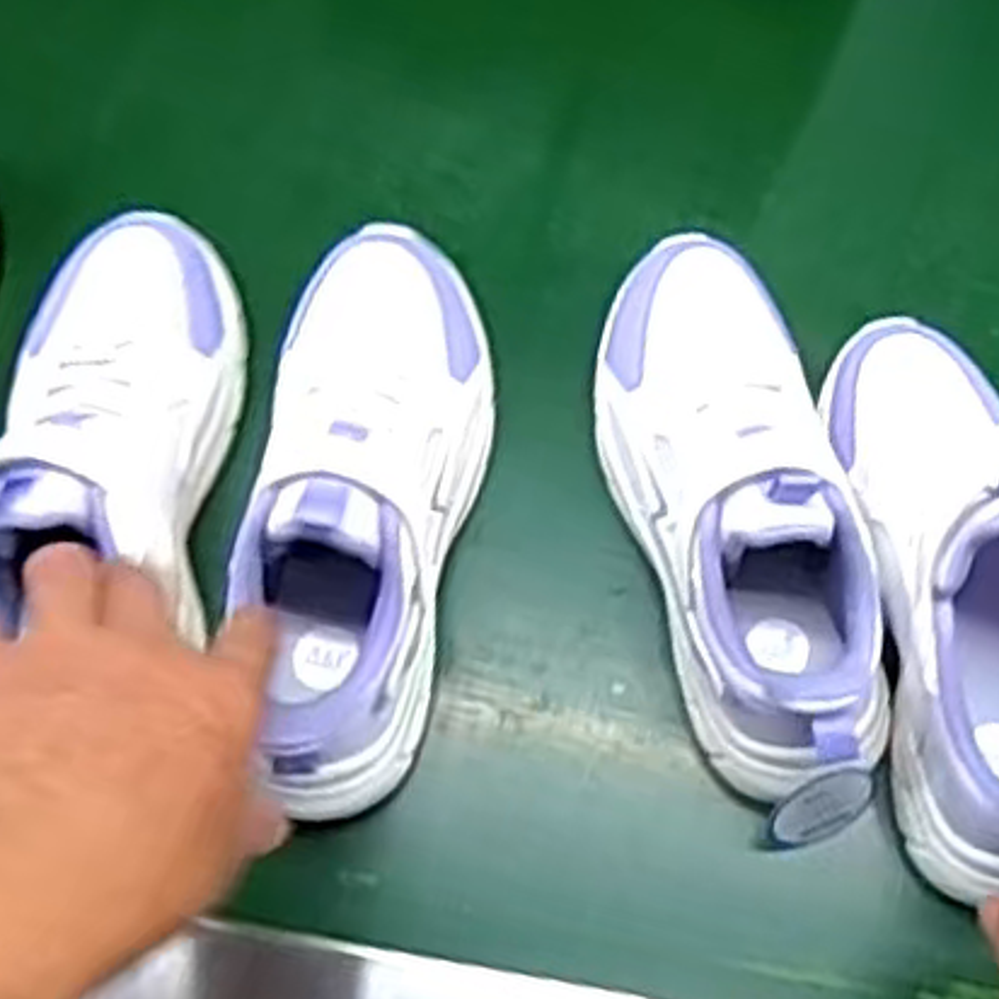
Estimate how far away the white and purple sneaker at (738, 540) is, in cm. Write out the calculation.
Opposite edges: (650, 251), (848, 826)
Real size across the view ≈ 25.6 cm
Apparent size = √((848 - 650)² + (826 - 251)²) = 608 px
Focal length ≈ 1450 px
Depth = focal length · real size / apparent size = 1450 · 25.6 / 608 = 61.1 cm
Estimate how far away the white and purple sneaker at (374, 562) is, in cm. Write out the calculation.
Opposite edges: (427, 238), (291, 822)
Real size across the view ≈ 24.4 cm
Apparent size = √((427 - 291)² + (822 - 238)²) = 600 px
Depth = focal length · real size / apparent size = 1450 · 24.4 / 600 = 59.0 cm
